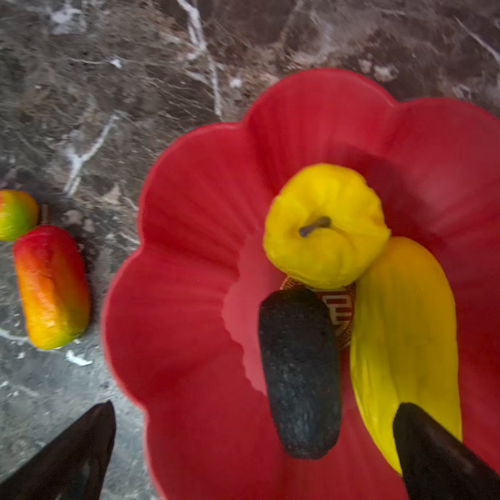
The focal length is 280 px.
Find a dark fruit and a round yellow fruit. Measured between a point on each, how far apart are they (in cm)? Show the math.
Dark fruit: at (295, 327), depth ~ 15.1 cm
Round yellow fruit: at (326, 231), depth ~ 13.7 cm
Offset in the image plane ~ 4.8 cm
Depth offset = 15.1 - 13.7 = 1.4 cm
Distance = sqrt(offset in the image plane**2 + depth offset**2) = sqrt(4.8**2 + 1.4**2) = 5.0 cm
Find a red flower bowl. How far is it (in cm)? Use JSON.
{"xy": [440, 158], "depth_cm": 16.2}
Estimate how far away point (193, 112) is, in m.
0.22
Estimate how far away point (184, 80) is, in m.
0.22
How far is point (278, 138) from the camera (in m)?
0.18
